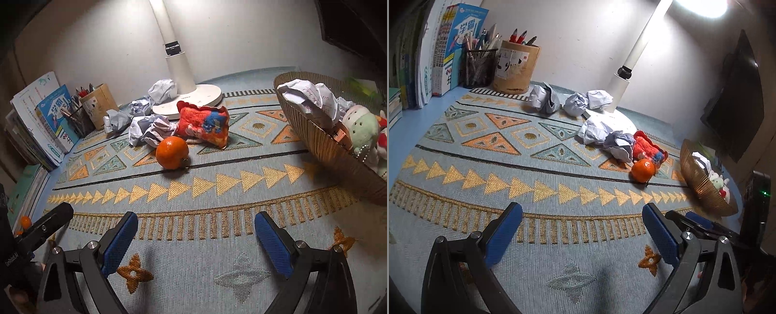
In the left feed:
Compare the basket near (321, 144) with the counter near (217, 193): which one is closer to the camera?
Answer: The basket.
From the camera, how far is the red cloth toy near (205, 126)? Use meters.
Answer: Around 0.184 m.
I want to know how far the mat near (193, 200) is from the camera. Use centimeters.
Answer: Around 15.2 cm.
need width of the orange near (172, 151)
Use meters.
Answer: Around 0.038 m.
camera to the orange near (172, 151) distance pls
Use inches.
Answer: Around 6.4 in.
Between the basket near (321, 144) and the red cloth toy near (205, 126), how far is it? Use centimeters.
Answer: Around 13.6 cm.
